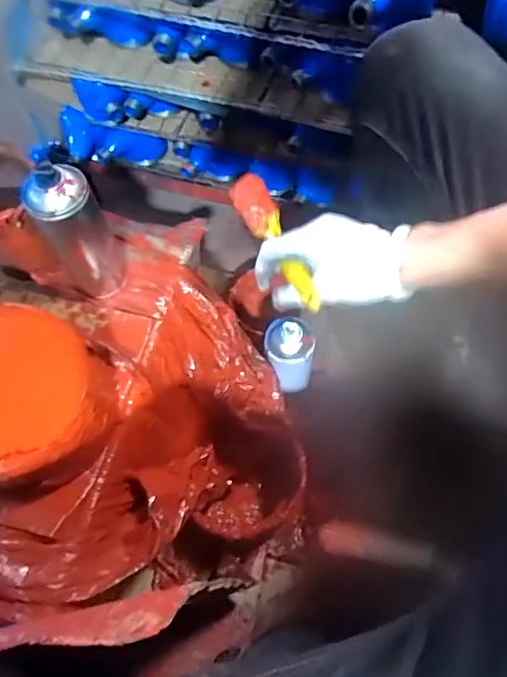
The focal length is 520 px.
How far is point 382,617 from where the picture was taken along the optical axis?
0.666 metres

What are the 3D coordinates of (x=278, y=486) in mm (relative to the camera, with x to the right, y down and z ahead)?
(34, 204, 716)

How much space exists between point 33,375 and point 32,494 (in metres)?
0.128

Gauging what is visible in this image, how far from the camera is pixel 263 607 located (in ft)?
2.165

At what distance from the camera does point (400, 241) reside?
1.487ft

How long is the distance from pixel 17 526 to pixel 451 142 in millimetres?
521

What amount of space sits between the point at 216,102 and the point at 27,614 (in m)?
0.602

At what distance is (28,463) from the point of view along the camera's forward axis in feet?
1.452

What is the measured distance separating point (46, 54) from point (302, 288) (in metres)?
0.542

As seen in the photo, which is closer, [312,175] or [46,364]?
[46,364]

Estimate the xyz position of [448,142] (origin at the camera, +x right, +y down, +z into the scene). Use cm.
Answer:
(16.0, -16.0, 42.6)

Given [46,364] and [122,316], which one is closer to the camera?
[46,364]

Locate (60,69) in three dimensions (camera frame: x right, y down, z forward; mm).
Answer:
(-257, -358, 694)

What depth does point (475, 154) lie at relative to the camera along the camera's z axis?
0.421m

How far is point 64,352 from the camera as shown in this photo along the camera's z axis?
0.491 m

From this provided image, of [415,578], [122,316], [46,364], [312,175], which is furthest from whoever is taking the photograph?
[312,175]

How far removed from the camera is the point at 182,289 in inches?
24.34

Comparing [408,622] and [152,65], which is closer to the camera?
[408,622]

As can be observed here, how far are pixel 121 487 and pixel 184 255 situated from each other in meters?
0.281

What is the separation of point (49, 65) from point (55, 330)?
441mm

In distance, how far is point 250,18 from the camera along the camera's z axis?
0.593 meters

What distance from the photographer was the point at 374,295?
1.481 feet

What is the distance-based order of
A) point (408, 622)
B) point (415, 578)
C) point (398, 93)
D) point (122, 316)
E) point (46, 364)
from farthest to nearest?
point (415, 578), point (122, 316), point (46, 364), point (398, 93), point (408, 622)
